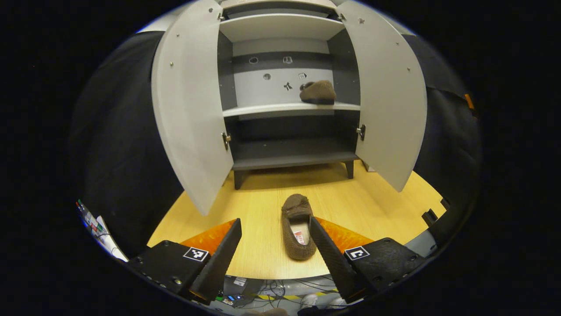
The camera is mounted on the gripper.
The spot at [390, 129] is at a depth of 26.7cm.
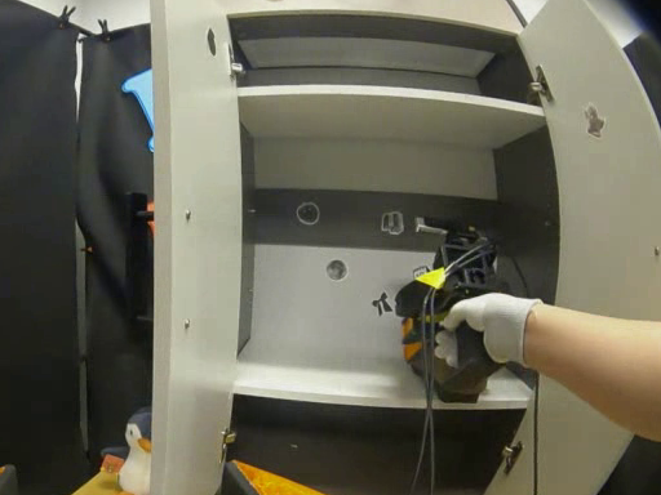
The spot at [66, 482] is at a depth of 87.6cm.
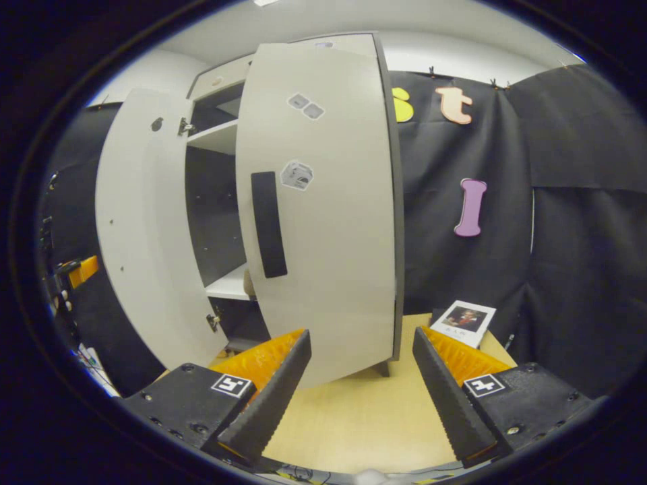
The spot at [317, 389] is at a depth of 45.1cm.
